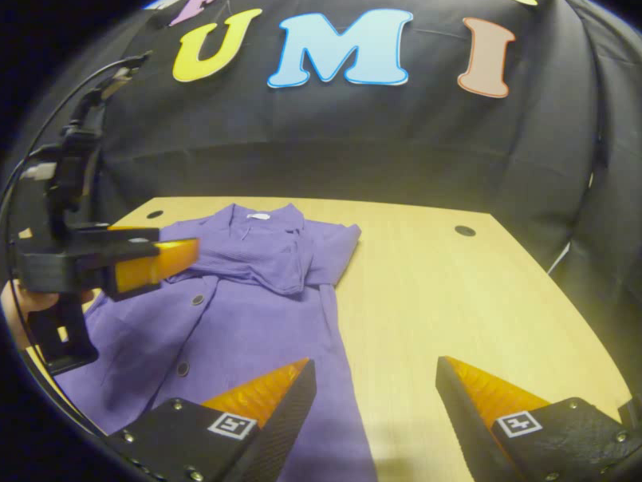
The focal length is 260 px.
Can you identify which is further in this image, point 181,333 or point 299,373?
point 181,333

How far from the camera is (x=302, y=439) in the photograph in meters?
0.155

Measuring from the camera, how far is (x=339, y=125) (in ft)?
1.909

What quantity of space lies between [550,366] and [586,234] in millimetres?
567

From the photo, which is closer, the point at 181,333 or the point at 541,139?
the point at 181,333

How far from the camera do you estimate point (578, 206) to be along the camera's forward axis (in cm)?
46.0

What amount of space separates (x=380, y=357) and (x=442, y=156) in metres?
0.578

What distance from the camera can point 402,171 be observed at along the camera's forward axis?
623 millimetres

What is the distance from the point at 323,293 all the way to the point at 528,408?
0.275 meters

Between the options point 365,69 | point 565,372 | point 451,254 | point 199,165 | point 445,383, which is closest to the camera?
point 445,383

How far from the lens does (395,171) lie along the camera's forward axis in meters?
0.627

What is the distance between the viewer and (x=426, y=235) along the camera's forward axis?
49.8 centimetres

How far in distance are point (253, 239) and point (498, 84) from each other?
735 mm

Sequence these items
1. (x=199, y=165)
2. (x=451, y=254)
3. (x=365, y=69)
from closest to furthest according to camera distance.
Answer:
(x=451, y=254) → (x=365, y=69) → (x=199, y=165)

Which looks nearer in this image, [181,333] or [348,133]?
[181,333]

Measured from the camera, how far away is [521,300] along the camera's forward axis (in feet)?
0.958

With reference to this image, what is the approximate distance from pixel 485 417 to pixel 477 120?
707mm

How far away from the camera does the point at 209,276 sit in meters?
0.348

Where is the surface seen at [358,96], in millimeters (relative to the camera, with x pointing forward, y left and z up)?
(527, -69, 399)

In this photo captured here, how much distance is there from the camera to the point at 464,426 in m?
0.067

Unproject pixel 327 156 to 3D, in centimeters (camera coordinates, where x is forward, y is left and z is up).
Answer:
(63.5, -0.9, 24.6)

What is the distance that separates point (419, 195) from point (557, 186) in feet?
1.410

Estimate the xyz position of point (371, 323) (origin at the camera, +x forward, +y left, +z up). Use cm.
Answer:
(28.7, -5.7, -11.2)
